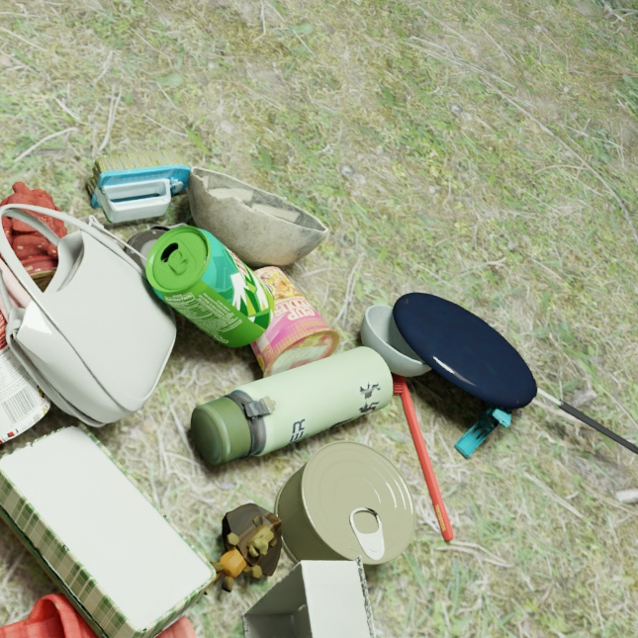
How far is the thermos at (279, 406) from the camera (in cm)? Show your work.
Edge pixels: (189, 440), (391, 374)
Real size parallel to the image plane ≈ 22.8 cm
Apparent size = √((391 - 189)² + (440 - 374)²) = 213 px
Focal length ≈ 910 px
Depth = focal length · real size / apparent size = 910 · 22.8 / 213 = 97.4 cm
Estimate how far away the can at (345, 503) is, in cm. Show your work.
Edge pixels: (275, 503), (413, 503)
Real size parallel to the image plane ≈ 14.1 cm
Apparent size = 413 - 275 = 138 px
Depth = focal length · real size / apparent size = 910 · 14.1 / 138 = 93.0 cm
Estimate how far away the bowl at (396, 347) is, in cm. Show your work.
Edge pixels: (369, 306), (415, 377)
Real size parallel to the image plane ≈ 10.1 cm
Apparent size = √((415 - 369)² + (377 - 306)²) = 85 px
Depth = focal length · real size / apparent size = 910 · 10.1 / 85 = 108.1 cm
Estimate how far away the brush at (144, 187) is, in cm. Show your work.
Edge pixels: (85, 188), (190, 173)
Real size parallel to the image plane ≈ 12.6 cm
Apparent size = √((190 - 85)² + (188 - 173)²) = 106 px
Depth = focal length · real size / apparent size = 910 · 12.6 / 106 = 108.2 cm
